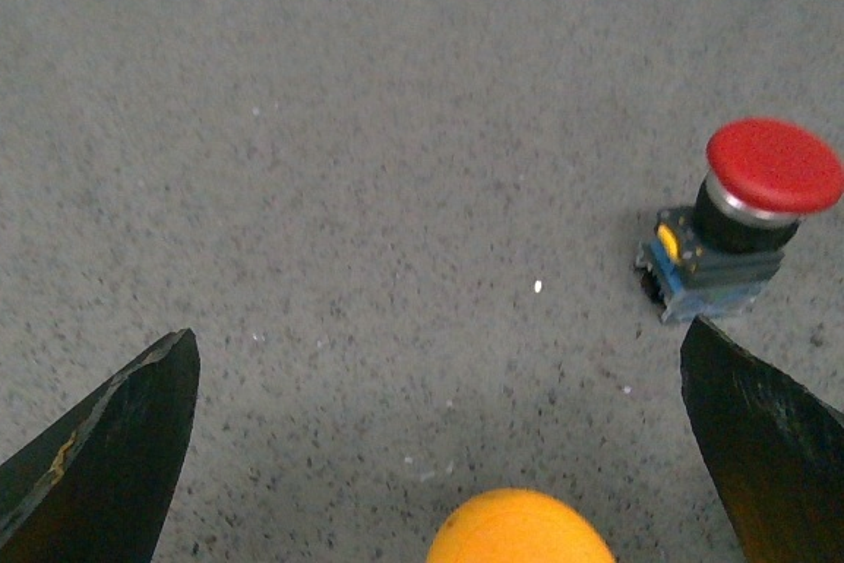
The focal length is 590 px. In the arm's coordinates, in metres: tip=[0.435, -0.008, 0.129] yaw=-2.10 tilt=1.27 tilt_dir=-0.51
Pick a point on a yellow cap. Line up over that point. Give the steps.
Yellow cap: pixel (500, 525)
Spot straight below the gripper: (409, 517)
Error right in the picture ~ 0.015 m
Error up in the picture ~ -0.020 m
Picture right, in the arm's axes = (cos(yaw), sin(yaw)) = (cos(-2.10), sin(-2.10)) = (-0.505, -0.863)
Picture up, in the arm's axes = (-sin(yaw), cos(yaw)) = (0.863, -0.505)
Move = error right * picture right + error up * picture up = 0.015 * (-0.505, -0.863) + (-0.020) * (0.863, -0.505) = (-0.025, -0.003) m
New position = tip + move = (0.435, -0.008) + (-0.025, -0.003) = (0.410, -0.011) m
Distance to move = sqrt((-0.025)**2 + (-0.003)**2) = 0.025 m
Lined up to begin with (within 0.02 m)? 0.025 >= 0.02, so no
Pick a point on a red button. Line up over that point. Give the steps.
Red button: pixel (774, 164)
Spot straight below the gripper: (409, 517)
Error right in the picture ~ 0.107 m
Error up in the picture ~ 0.075 m
Picture right, in the arm's axes = (cos(yaw), sin(yaw)) = (cos(-2.10), sin(-2.10)) = (-0.505, -0.863)
Picture up, in the arm's axes = (-sin(yaw), cos(yaw)) = (0.863, -0.505)
Move = error right * picture right + error up * picture up = 0.107 * (-0.505, -0.863) + 0.075 * (0.863, -0.505) = (0.011, -0.130) m
New position = tip + move = (0.435, -0.008) + (0.011, -0.130) = (0.446, -0.138) m
Distance to move = sqrt(0.011**2 + (-0.130)**2) = 0.130 m
Lined up to begin with (within 0.02 m)? 0.130 >= 0.02, so no
